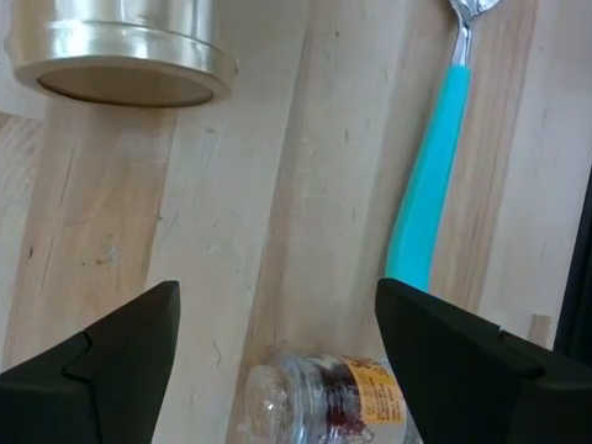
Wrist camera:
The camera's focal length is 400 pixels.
**Question:** how much do we shift the wrist sideways to center the fingers on the seasoning jar at (x=323, y=400)
I need it in centimetres.
**Answer:** Right: 1.8 cm.

**Question:** Please tell me how far I should go up or down in the tool frame to center on the seasoning jar at (x=323, y=400). I need it in centimetres.
**Answer:** Down: 4.9 cm.

**Question:** How far in front of the tool tip does the seasoning jar at (x=323, y=400) sit along the approach axis, ignoring sideways offset? I need it in centimetres.
**Answer:** 1.3 cm.

